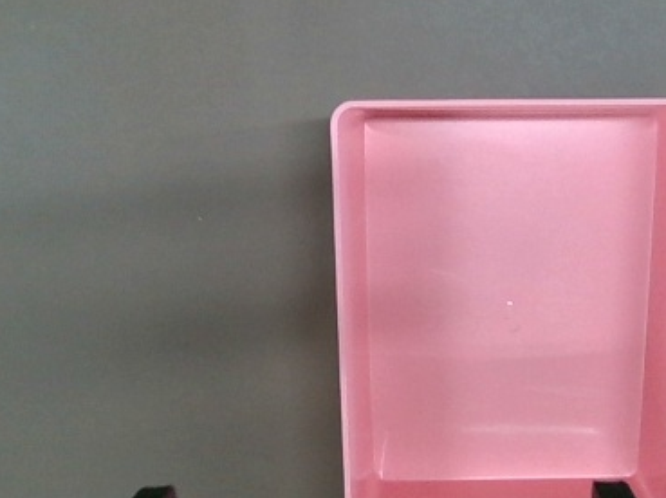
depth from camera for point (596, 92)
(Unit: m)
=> Close to 0.487 m.
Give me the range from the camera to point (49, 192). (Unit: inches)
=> Approximately 22.1 in.
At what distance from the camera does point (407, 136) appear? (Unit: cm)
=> The camera is 51.4 cm from point (407, 136).
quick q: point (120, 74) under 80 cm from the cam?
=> Yes.
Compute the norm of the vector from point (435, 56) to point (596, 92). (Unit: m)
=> I'd say 0.120 m.
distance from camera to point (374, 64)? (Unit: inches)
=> Point (374, 64) sits about 19.9 in away.
